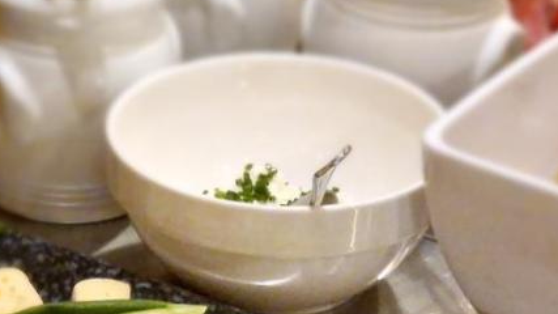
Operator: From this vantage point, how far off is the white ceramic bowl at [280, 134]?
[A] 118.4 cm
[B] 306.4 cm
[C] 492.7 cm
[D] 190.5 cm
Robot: A
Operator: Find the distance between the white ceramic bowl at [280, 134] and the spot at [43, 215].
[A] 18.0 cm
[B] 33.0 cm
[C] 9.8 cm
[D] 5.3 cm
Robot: C
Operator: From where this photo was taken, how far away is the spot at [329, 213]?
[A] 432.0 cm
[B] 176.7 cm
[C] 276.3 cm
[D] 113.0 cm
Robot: D
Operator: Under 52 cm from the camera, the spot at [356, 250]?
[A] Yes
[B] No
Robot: B
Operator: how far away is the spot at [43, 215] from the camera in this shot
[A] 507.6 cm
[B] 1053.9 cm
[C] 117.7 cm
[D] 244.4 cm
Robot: C
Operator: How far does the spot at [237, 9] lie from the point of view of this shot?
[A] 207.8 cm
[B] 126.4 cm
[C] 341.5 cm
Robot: B
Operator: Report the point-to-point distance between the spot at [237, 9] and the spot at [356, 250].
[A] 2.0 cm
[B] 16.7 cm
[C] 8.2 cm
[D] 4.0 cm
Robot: B
